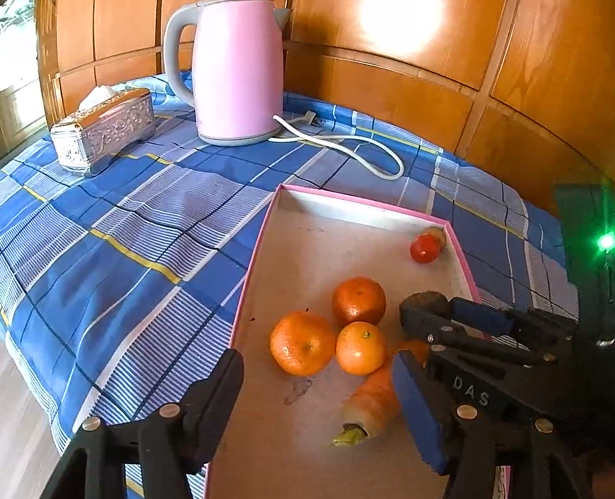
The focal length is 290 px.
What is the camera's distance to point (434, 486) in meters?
0.125

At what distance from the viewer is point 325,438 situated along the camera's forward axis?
0.485ft

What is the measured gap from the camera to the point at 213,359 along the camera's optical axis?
18.4 centimetres

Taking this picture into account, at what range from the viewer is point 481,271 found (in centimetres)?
29.1

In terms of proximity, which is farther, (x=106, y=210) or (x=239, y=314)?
(x=106, y=210)

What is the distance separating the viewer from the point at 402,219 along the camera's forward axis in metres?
0.291

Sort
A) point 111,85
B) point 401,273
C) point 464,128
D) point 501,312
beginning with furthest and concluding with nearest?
1. point 111,85
2. point 464,128
3. point 401,273
4. point 501,312

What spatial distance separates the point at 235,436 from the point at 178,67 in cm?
50.9

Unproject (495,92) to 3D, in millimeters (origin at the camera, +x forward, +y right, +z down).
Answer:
(370, 328, -293)

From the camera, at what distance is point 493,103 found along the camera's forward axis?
38.9 centimetres

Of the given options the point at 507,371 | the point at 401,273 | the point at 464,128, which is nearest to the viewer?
the point at 507,371

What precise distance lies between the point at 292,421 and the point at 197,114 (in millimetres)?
443

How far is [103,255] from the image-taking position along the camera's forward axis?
233mm

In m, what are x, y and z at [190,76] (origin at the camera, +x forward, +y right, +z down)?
(0.568, -0.289, -0.434)

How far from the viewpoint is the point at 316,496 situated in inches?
4.72

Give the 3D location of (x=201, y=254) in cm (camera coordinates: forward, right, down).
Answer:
(24.6, -9.6, 0.3)

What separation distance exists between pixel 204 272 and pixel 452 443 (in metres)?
0.220

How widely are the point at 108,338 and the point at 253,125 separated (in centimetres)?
35.4

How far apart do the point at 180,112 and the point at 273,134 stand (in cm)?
27.1

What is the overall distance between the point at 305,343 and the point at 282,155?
1.022 feet

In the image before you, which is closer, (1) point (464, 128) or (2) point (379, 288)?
(2) point (379, 288)

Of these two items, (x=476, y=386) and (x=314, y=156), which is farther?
(x=314, y=156)

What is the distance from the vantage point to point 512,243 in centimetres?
34.5
